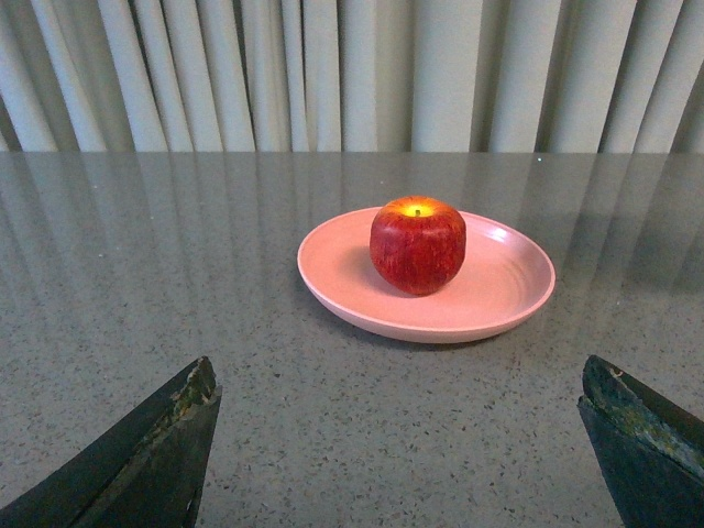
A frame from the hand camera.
Question: The plate — depth?
Options: 16 cm | 33 cm
Answer: 33 cm

Question: Would the apple make it through a 3 cm-wide passage?
Options: Yes | No
Answer: No

